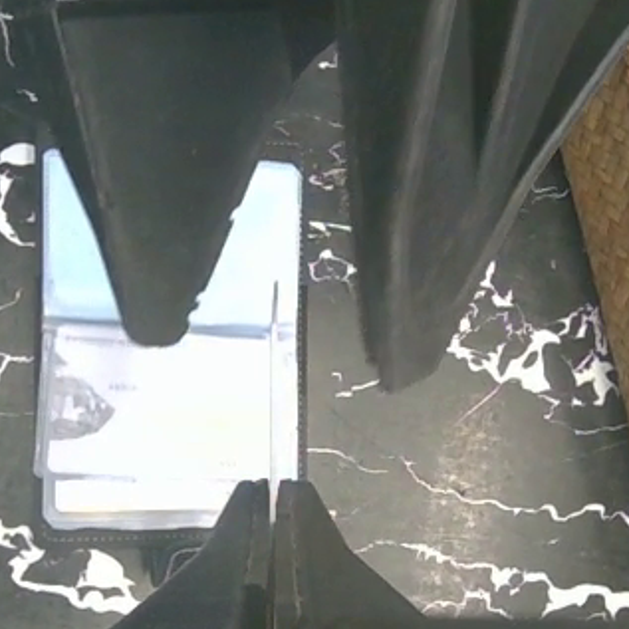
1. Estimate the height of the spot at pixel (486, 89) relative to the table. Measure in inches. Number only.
8.4
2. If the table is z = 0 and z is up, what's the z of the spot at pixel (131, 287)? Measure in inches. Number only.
5.2
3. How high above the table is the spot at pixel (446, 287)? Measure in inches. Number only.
8.0
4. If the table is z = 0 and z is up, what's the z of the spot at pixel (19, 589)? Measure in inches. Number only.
0.0
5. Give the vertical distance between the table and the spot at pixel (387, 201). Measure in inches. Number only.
8.4
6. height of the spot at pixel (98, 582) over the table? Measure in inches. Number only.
0.0
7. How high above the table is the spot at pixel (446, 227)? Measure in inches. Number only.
8.2
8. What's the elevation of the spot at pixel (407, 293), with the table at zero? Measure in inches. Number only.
8.2
